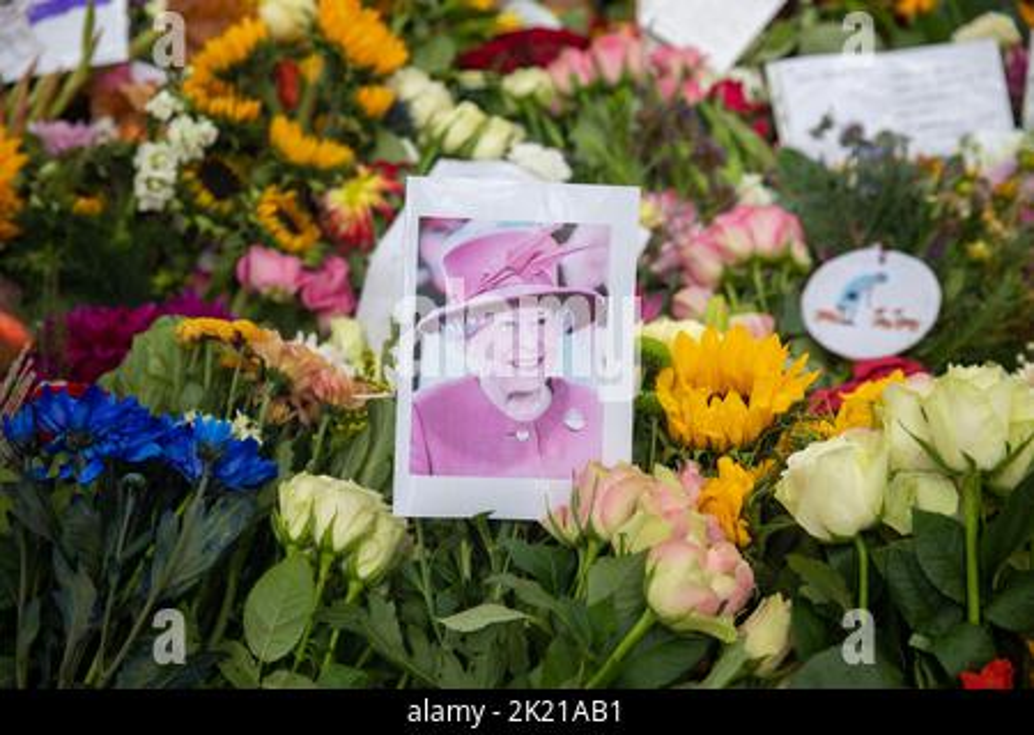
> Report the depth value at the surface at [704, 423]. Report lengths in inches.
~44.8 inches.
> How distant is the white photo border @ [619, 334] from the surface at [745, 511] (inches)?
~4.9 inches.
> What's the distance to the white photo border from the camera position (inches)?
~45.1 inches.
> What's the distance from my viewpoint to the surface at [745, 511] (inches)?
~43.9 inches.
